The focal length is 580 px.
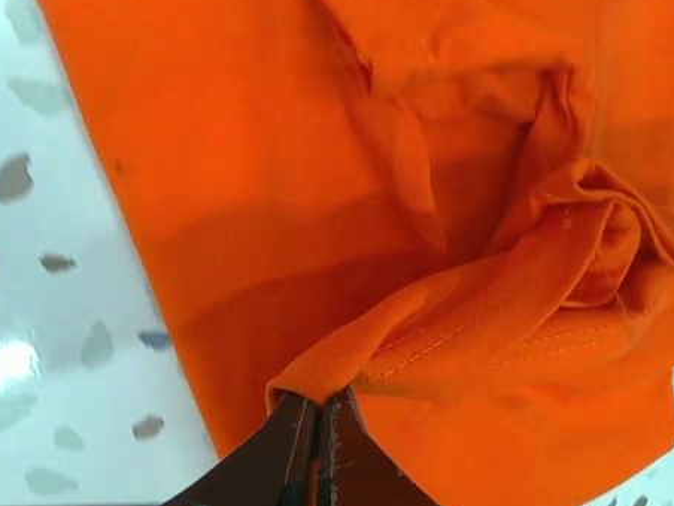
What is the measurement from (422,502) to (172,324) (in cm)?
12.8

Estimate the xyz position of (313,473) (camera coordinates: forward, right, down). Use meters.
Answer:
(0.085, -0.003, 0.033)

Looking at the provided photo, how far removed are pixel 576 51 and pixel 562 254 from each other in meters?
0.066

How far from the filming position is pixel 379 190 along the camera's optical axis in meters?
0.194

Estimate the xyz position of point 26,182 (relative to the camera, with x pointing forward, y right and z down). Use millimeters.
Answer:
(162, -85, -19)

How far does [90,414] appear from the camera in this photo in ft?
0.603

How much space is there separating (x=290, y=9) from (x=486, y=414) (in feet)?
0.489

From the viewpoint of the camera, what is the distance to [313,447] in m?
0.097

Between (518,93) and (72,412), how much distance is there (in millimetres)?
177

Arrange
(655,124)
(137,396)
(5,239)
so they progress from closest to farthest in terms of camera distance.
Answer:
1. (5,239)
2. (137,396)
3. (655,124)

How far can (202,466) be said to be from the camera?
20.4cm

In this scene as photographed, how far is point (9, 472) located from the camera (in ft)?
0.587

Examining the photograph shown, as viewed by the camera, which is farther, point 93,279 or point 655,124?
point 655,124

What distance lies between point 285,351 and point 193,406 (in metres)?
0.037

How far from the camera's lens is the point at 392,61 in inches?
6.29

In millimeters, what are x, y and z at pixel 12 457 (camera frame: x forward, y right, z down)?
(178, -101, 64)

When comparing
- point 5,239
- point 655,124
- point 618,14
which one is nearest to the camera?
point 5,239

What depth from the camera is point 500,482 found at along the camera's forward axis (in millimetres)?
219

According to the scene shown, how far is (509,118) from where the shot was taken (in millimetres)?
201

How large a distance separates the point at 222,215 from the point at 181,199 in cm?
1.3

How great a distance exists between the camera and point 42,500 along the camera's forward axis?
185 millimetres
